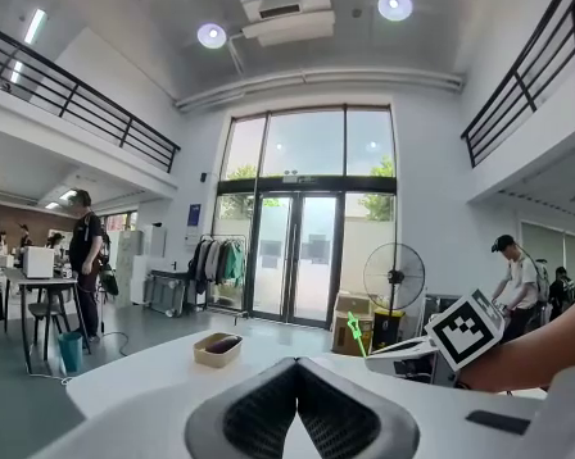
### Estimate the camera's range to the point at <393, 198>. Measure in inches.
approximately 131.8 inches

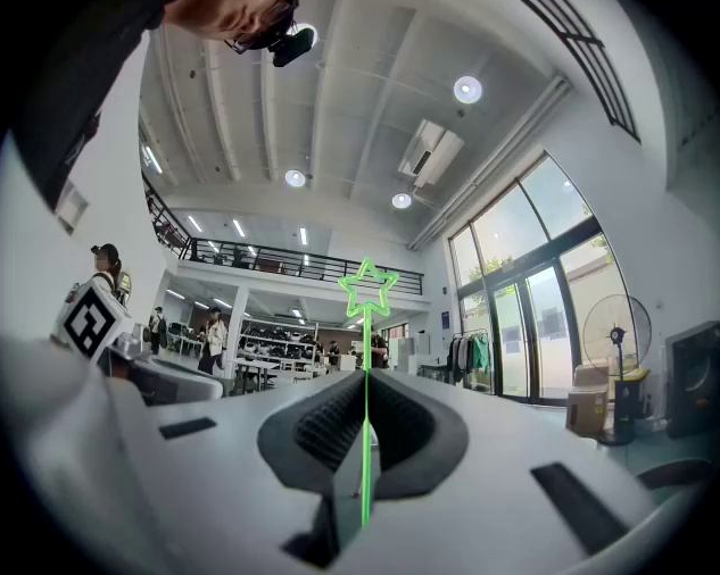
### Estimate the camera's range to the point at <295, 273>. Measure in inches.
approximately 209.9 inches

